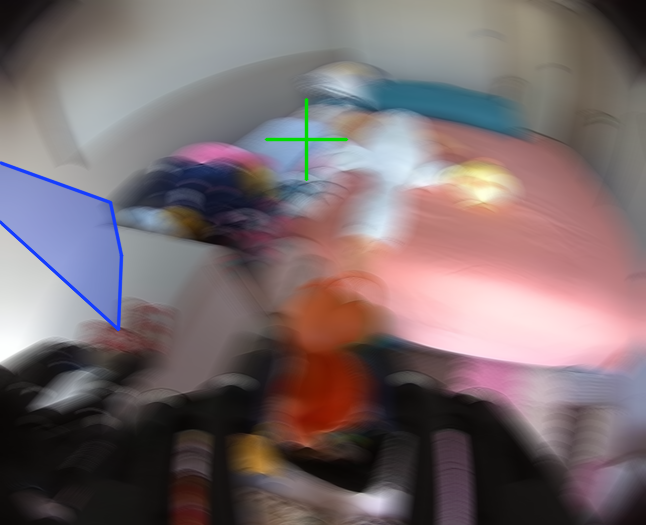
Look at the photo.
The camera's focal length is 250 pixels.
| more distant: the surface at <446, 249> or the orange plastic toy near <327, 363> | The surface at <446, 249>. |
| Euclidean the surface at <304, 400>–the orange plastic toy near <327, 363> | 1.8 cm. |
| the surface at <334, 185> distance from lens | 83.3 cm. |
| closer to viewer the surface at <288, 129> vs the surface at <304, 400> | The surface at <304, 400>. |
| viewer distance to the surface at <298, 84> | 118.8 cm. |
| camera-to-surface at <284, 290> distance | 63.5 cm. |
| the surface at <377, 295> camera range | 74.2 cm. |
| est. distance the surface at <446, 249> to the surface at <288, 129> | 75.8 cm. |
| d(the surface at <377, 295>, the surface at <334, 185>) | 40.2 cm. |
